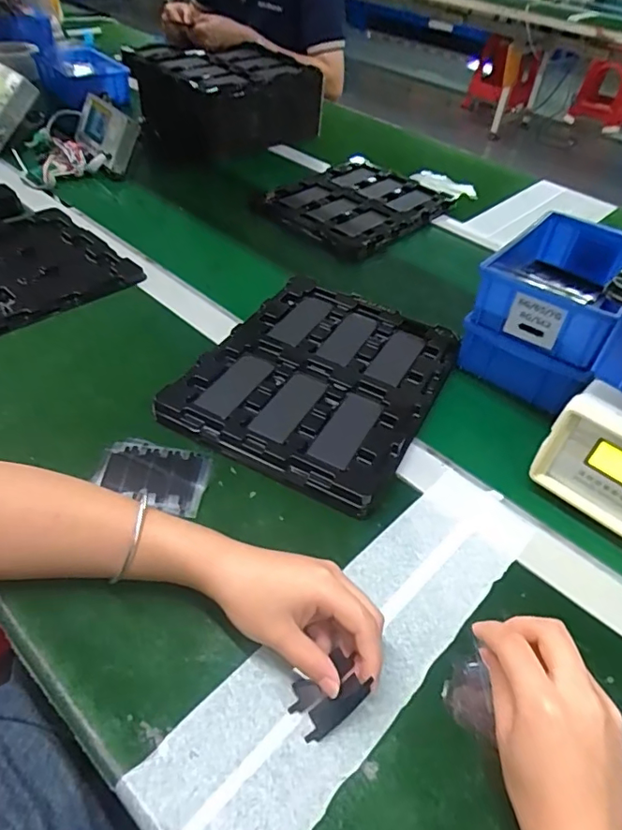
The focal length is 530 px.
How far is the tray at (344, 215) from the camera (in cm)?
86.5
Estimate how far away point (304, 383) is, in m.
0.531
